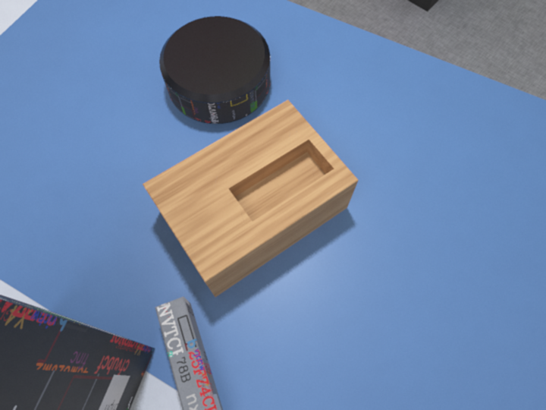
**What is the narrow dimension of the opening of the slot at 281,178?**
2.7 centimetres

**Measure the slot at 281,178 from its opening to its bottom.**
1.6 centimetres

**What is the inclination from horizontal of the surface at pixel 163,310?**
0 deg

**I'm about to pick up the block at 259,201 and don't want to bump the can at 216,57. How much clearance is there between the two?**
3.0 centimetres

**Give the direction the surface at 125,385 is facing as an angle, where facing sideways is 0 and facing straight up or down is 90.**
0 deg

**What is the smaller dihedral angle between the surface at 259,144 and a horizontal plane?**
0 deg

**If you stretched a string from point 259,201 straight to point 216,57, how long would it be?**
12.1 centimetres

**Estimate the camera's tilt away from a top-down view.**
24 deg

